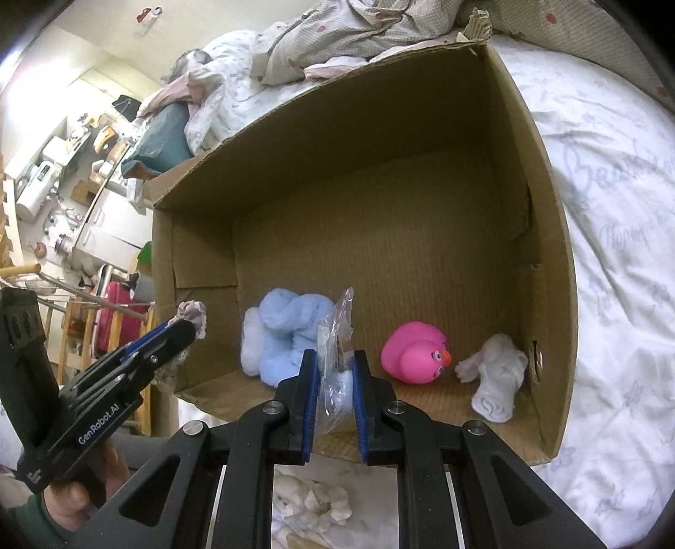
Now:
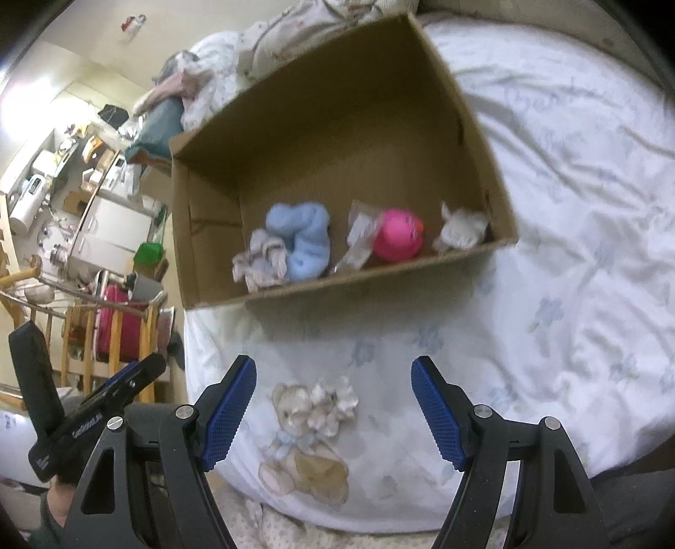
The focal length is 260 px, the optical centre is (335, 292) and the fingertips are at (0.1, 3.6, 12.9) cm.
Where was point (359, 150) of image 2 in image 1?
[386, 223]
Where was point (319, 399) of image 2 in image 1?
[313, 507]
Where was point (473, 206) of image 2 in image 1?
[513, 335]
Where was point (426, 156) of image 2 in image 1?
[469, 252]
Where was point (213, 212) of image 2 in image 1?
[201, 276]
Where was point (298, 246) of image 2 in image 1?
[296, 346]
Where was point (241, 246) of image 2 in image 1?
[235, 315]
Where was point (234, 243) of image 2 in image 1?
[226, 311]
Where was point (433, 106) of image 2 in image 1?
[488, 173]
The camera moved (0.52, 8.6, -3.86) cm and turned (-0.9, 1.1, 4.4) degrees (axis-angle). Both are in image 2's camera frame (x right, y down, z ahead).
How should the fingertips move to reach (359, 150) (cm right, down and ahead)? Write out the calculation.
Match in image 1: (386, 223)
Lens distortion: too large to triangulate
Depth by eye ≈ 23.5 cm
Right of the camera ≈ 2.4 cm
Down from the camera ≈ -14.4 cm
From the fingertips = (right, down, depth) - fingertips = (2.4, -14.4, 23.5) - (0.1, 3.6, 12.9) = (2.3, -18.0, 10.6) cm
Is that point where the fingertips would close? no
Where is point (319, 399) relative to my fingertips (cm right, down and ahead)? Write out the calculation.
Match in image 1: (313, 507)
Lens distortion: too large to triangulate
Depth by eye ≈ 19.9 cm
Right of the camera ≈ -1.3 cm
Down from the camera ≈ 8.7 cm
From the fingertips = (right, down, depth) - fingertips = (-1.3, 8.7, 19.9) - (0.1, 3.6, 12.9) = (-1.4, 5.1, 7.0) cm
Is that point where the fingertips would close? no
